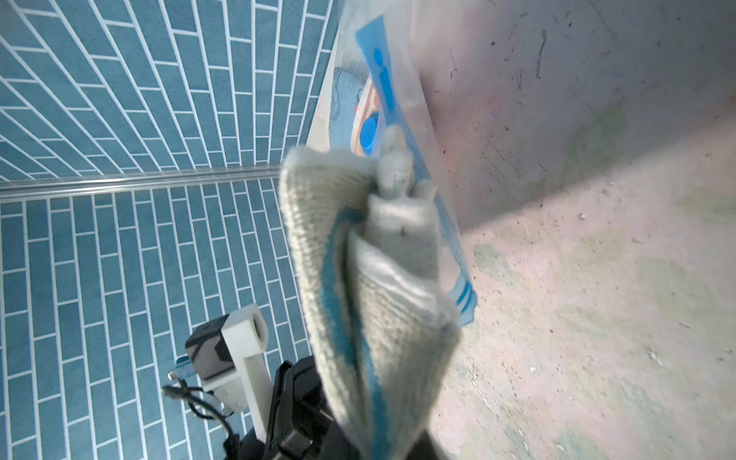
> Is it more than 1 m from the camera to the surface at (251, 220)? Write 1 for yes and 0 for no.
0
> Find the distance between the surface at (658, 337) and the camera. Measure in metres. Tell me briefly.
Somewhere near 0.157 m.
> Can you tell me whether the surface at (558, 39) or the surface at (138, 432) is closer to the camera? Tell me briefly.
the surface at (558, 39)
